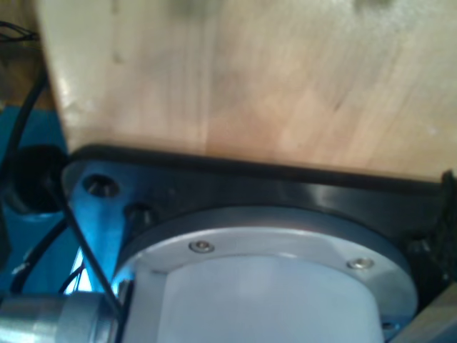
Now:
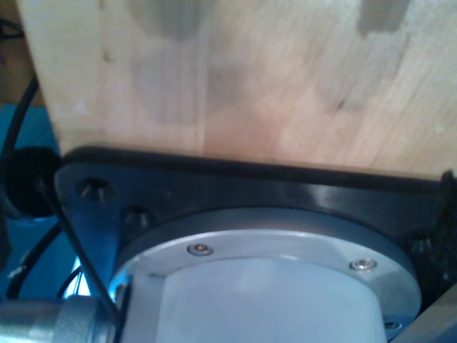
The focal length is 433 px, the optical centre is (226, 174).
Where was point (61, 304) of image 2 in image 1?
[64, 300]
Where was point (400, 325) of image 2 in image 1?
[396, 325]
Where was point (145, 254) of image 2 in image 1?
[147, 251]
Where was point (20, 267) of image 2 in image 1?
[23, 264]
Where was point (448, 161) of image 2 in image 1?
[441, 163]
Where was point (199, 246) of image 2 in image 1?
[201, 243]
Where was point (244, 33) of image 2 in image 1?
[246, 37]
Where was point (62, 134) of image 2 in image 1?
[70, 132]
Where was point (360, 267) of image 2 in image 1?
[358, 266]
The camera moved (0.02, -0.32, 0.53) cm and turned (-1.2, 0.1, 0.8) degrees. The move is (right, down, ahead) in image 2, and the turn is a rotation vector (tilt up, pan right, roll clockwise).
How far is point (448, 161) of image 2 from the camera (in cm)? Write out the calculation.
In image 1: (441, 163)
Lens distortion: small
Without the rotation = (441, 163) rotated by (1.2, -0.1, -0.8) degrees = (440, 151)
Parallax in y = 151 - 161 = -10 px
Pixels from centre = 151 - 174 = -23 px
Depth = (focal length * move down - pixels from centre * move ahead) / parallax = (433 * (-0.32) - (-23) * 0.53) / (-10) = (-138.56 - (-12.19)) / (-10) = -126.37 / (-10) = 12.6 cm
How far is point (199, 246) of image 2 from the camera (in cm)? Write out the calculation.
In image 1: (201, 243)
Lens distortion: small
Without the rotation = (201, 243) rotated by (1.2, -0.1, -0.8) degrees = (201, 234)
Parallax in y = 234 - 246 = -12 px
Pixels from centre = 234 - 174 = 60 px
Depth = (focal length * move down - pixels from centre * move ahead) / parallax = (433 * (-0.32) - 60 * 0.53) / (-12) = (-138.56 - 31.8) / (-12) = -170.36 / (-12) = 14.2 cm
